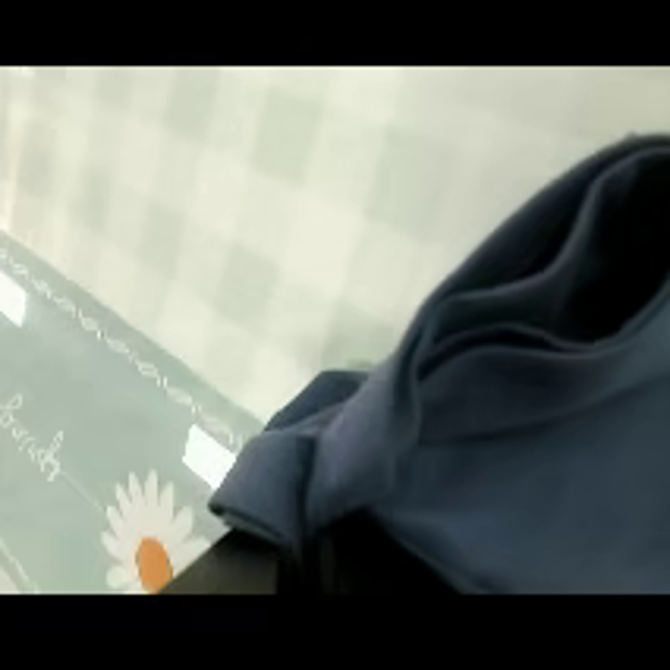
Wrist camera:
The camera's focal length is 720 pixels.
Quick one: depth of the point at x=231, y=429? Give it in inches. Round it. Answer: 16 in
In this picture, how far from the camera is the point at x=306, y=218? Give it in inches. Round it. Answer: 14 in
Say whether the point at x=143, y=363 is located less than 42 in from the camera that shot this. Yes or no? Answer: Yes
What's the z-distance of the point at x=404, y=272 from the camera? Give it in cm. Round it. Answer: 32 cm
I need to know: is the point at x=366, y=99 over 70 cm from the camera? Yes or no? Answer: No
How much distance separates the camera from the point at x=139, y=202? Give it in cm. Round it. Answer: 44 cm
